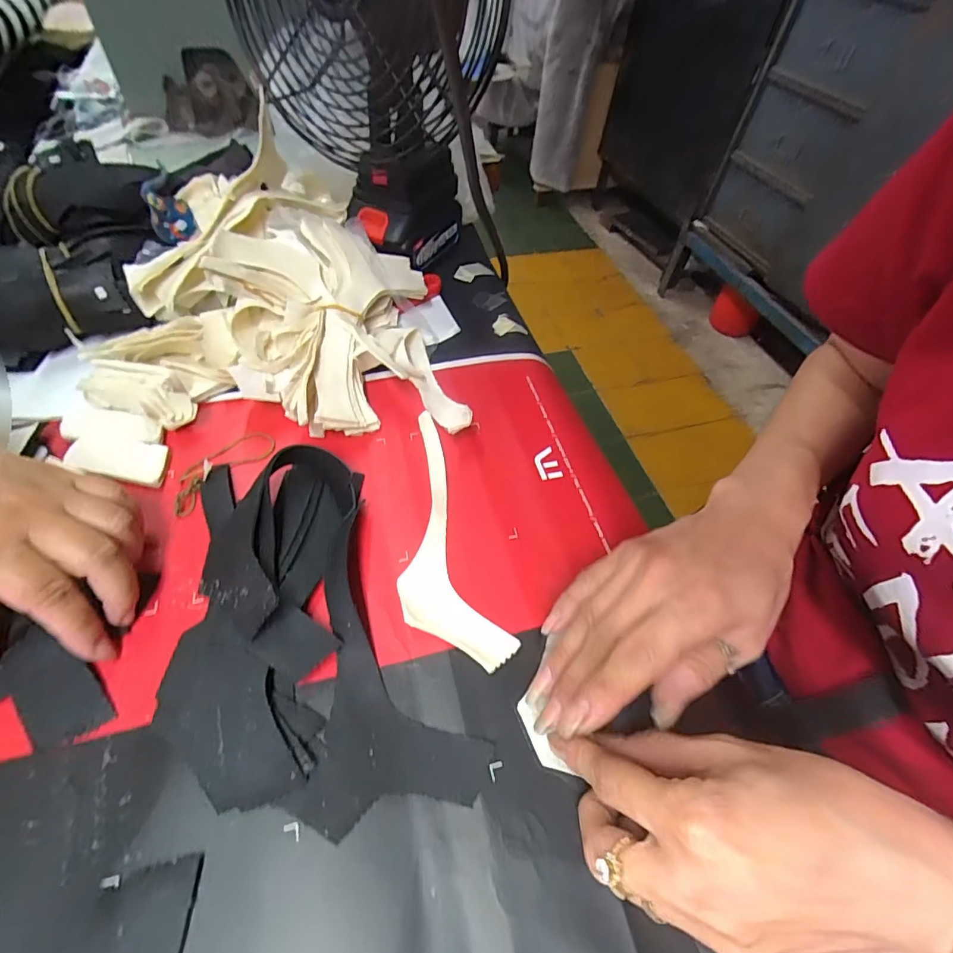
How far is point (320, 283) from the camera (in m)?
0.34
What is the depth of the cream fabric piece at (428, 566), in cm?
30.4
